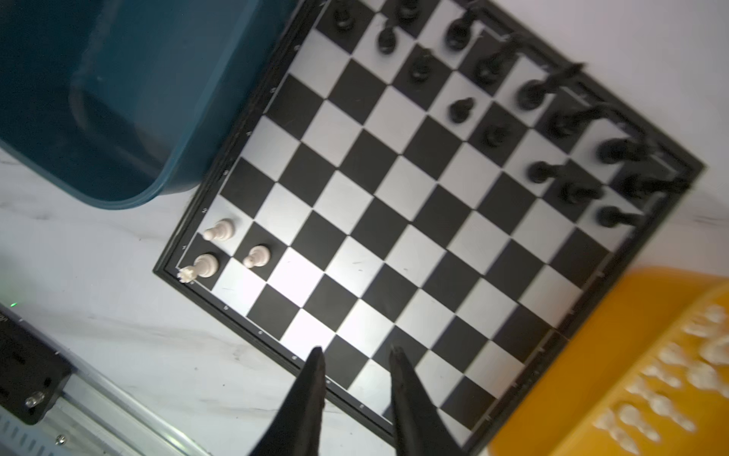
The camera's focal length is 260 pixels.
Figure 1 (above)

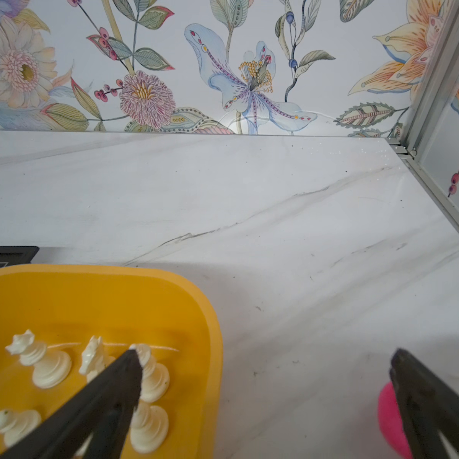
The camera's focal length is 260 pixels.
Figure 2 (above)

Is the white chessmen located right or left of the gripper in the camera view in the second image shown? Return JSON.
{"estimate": "left"}
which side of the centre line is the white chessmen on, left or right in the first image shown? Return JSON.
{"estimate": "left"}
